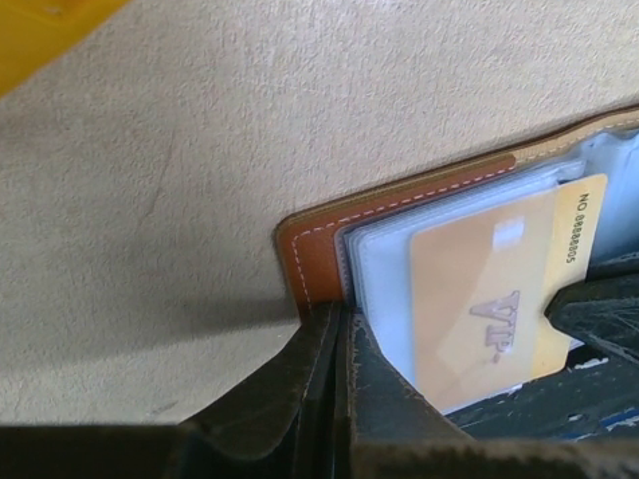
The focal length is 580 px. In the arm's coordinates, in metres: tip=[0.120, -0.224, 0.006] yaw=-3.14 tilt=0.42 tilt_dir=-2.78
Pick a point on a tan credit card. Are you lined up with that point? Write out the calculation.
Tan credit card: at (493, 262)
Going straight down, the gripper lands at: (334, 306)
Gap right in the image ~ 0.041 m
Gap up in the image ~ 0.009 m
Image right, in the arm's axes = (cos(yaw), sin(yaw)) = (cos(-3.14), sin(-3.14)) = (-1.000, -0.002)
Image up, in the arm's axes = (-sin(yaw), cos(yaw)) = (0.002, -1.000)
Move = gap right * image right + gap up * image up = 0.041 * (-1.000, -0.002) + 0.009 * (0.002, -1.000) = (-0.041, -0.009) m
New position = tip + move = (0.120, -0.224) + (-0.041, -0.009) = (0.079, -0.233) m
Distance to move = sqrt((-0.041)**2 + (-0.009)**2) = 0.042 m
Lined up (within 0.02 m)? 0.042 >= 0.02, so no
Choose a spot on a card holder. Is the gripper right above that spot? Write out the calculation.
Card holder: at (316, 269)
Going straight down, the gripper lands at: (334, 306)
Gap right in the image ~ -0.005 m
Gap up in the image ~ 0.019 m
Image right, in the arm's axes = (cos(yaw), sin(yaw)) = (cos(-3.14), sin(-3.14)) = (-1.000, -0.002)
Image up, in the arm's axes = (-sin(yaw), cos(yaw)) = (0.002, -1.000)
Move = gap right * image right + gap up * image up = -0.005 * (-1.000, -0.002) + 0.019 * (0.002, -1.000) = (0.005, -0.019) m
New position = tip + move = (0.120, -0.224) + (0.005, -0.019) = (0.125, -0.243) m
Distance to move = sqrt(0.005**2 + (-0.019)**2) = 0.01965 m
Lined up (within 0.02 m)? 0.01965 < 0.02, so yes
